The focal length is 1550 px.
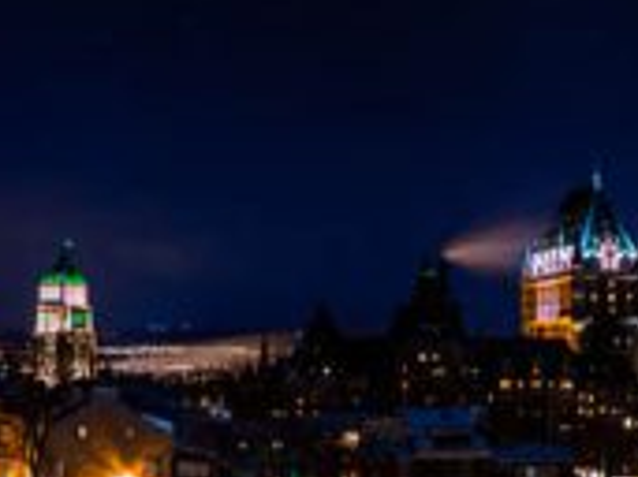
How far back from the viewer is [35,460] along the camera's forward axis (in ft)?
253

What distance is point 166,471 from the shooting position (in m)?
76.3

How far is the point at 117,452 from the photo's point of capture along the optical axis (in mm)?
76612

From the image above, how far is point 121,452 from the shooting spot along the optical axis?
76.6 metres

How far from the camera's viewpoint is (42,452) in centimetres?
7630

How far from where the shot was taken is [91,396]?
3067 inches

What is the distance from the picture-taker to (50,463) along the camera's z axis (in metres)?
76.9

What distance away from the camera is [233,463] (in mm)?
77593

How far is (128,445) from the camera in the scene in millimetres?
76557
